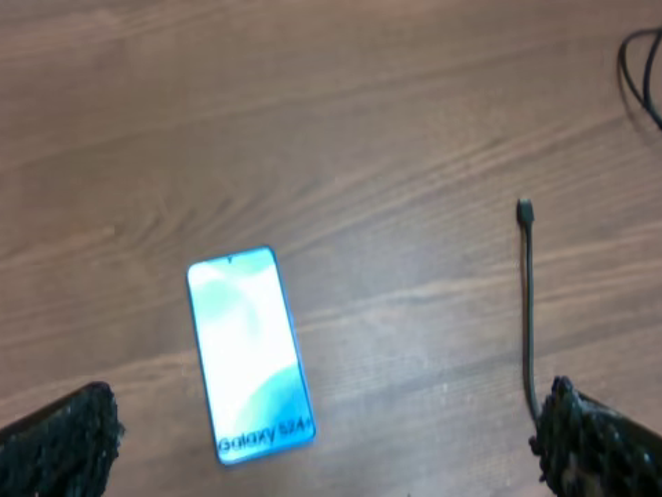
Q: How far apart sideways are the gripper tips and the phone, and in what direction (cm)?
A: Left by 7 centimeters.
Q: tcp to the phone along the approach axis, how far
Give it in cm.
A: 22 centimeters.
